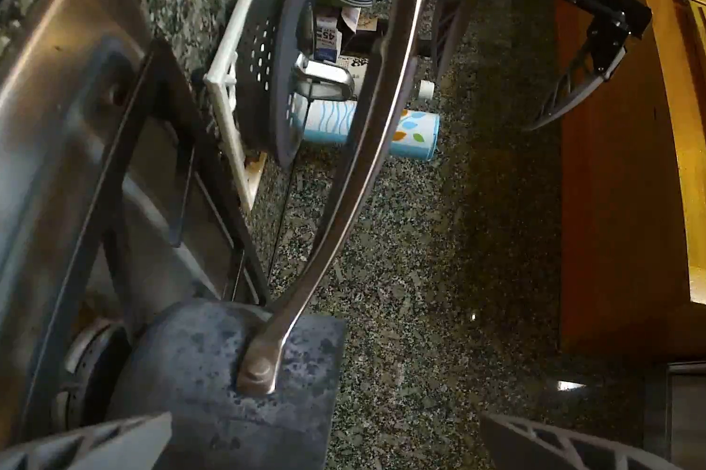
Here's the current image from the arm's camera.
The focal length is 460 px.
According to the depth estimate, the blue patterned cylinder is 62.9 cm from the camera.
